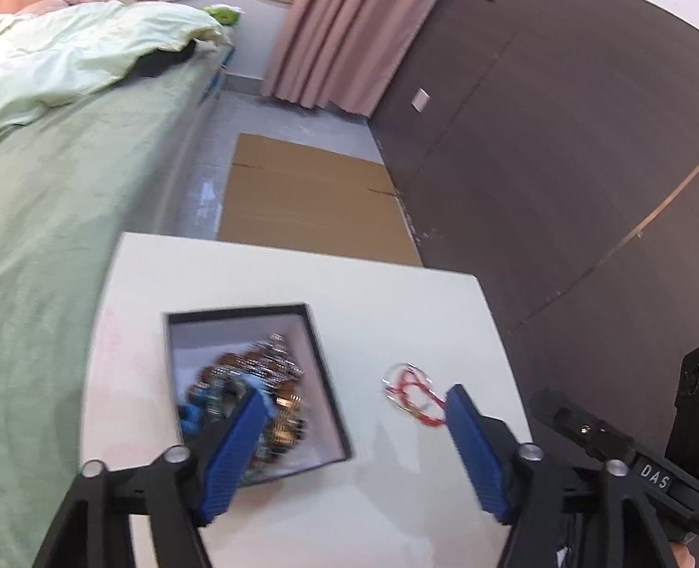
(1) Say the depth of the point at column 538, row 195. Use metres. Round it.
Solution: 0.70 m
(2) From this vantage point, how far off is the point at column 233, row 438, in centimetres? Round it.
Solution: 8 cm
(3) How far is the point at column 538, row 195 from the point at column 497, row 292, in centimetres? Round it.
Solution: 29 cm
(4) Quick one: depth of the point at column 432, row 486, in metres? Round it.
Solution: 0.24 m
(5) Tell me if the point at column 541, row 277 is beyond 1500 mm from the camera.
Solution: No
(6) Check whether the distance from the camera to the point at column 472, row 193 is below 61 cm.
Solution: No
